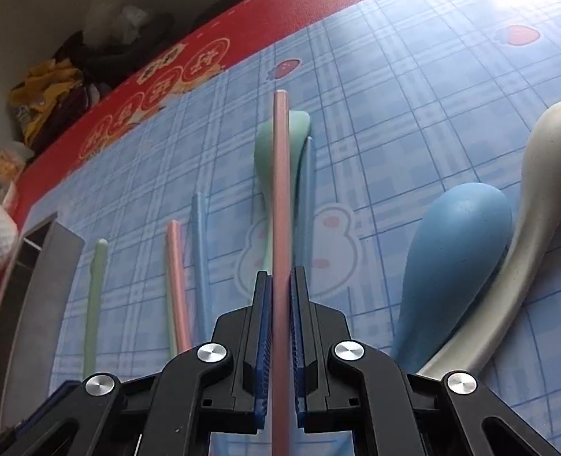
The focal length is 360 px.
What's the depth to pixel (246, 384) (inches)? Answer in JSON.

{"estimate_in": 3.0}

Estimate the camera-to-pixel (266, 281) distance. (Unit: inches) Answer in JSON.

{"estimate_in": 4.5}

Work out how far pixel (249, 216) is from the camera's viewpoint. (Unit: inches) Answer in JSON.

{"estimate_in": 7.9}

